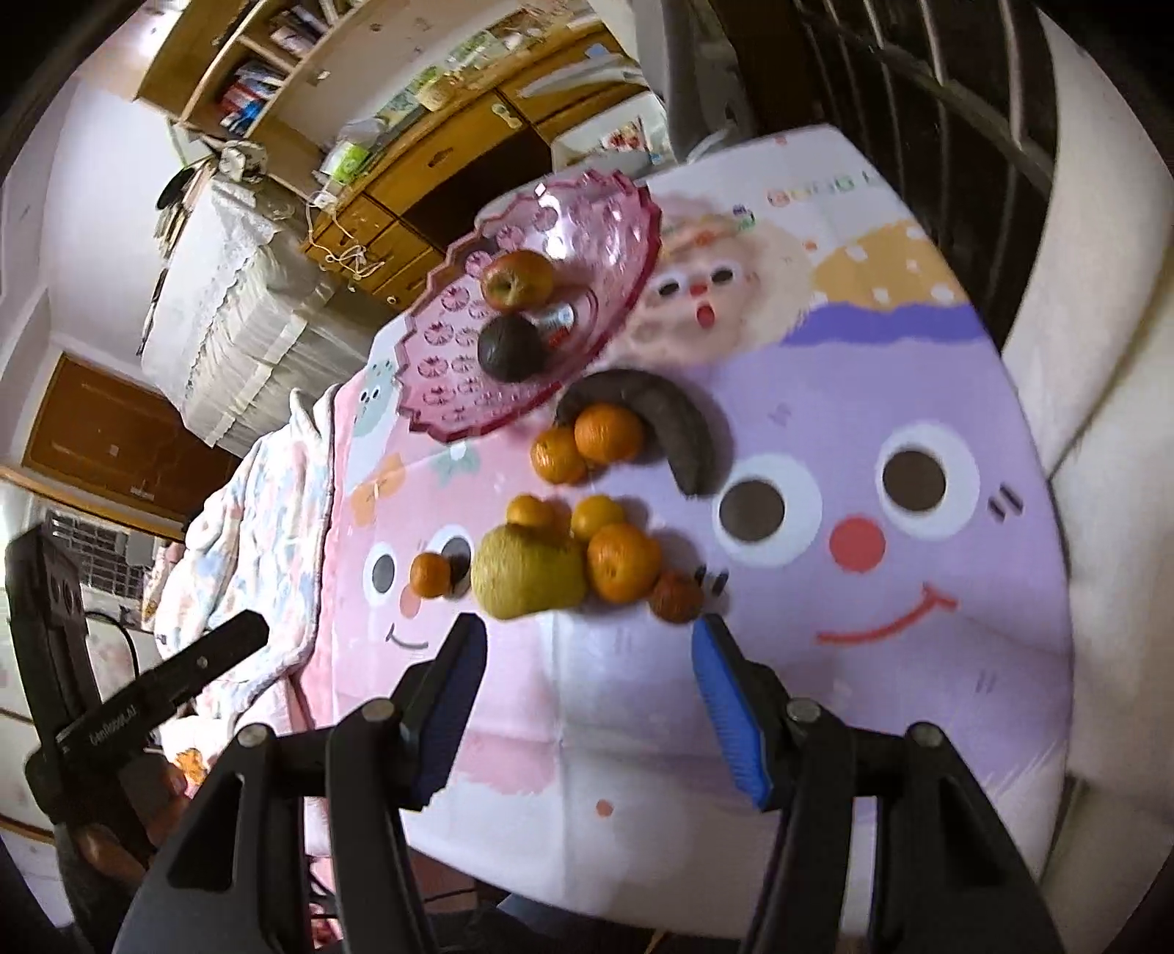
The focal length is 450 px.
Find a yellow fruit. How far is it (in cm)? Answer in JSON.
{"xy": [596, 511], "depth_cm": 28.2}
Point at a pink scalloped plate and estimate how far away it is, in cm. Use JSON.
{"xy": [593, 223], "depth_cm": 35.2}
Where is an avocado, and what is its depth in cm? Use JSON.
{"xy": [511, 352], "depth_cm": 34.2}
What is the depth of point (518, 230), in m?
0.390
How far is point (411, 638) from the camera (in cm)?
38.5
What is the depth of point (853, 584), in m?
0.213
